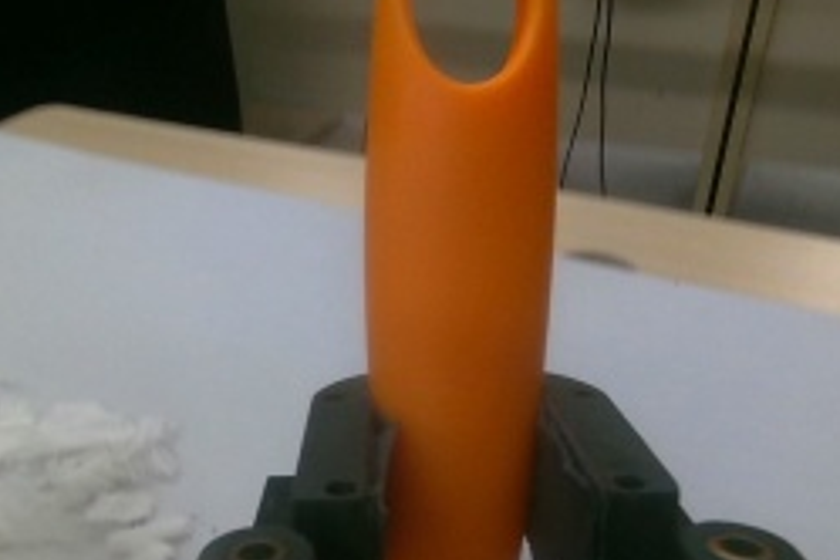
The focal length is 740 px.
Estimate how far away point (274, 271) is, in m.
0.374
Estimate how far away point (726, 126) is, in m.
1.297
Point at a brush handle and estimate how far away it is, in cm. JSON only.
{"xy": [460, 133], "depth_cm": 7.7}
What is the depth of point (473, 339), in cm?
8.2
